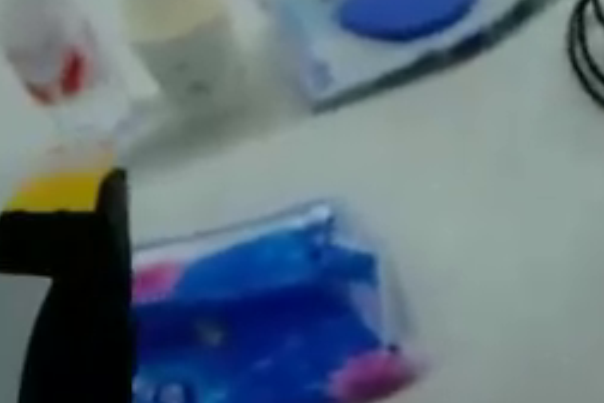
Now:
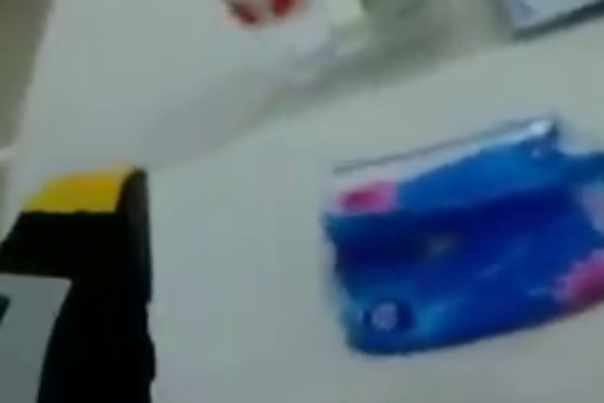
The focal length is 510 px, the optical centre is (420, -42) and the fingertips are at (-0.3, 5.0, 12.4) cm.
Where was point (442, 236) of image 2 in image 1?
[216, 324]
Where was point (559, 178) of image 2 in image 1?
[317, 277]
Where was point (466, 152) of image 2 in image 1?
[243, 238]
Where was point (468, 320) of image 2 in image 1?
out of view
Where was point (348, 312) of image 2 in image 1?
[143, 388]
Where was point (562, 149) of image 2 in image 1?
[335, 241]
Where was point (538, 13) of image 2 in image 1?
[337, 83]
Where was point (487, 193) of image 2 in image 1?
[252, 285]
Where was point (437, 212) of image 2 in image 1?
[205, 302]
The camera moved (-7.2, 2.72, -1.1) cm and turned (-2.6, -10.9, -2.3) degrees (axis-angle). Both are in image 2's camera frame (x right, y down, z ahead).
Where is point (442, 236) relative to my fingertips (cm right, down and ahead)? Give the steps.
Match in image 1: (216, 324)
Lens distortion: too large to triangulate
Depth by eye: about 19.5 cm
Right of the camera: about 0.9 cm
Down from the camera: about 11.9 cm
Offset = (right, down, depth) - fingertips = (0.9, 11.9, 19.5) - (-0.3, 5.0, 12.4) = (1.2, 6.9, 7.1) cm
If I closed now, would that point be between the fingertips? no
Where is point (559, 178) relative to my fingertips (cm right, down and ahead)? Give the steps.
Match in image 1: (317, 277)
Lens distortion: too large to triangulate
Depth by eye: about 20.3 cm
Right of the camera: about 6.1 cm
Down from the camera: about 9.7 cm
Offset = (right, down, depth) - fingertips = (6.1, 9.7, 20.3) - (-0.3, 5.0, 12.4) = (6.4, 4.7, 7.9) cm
If I closed now, would that point be between the fingertips? no
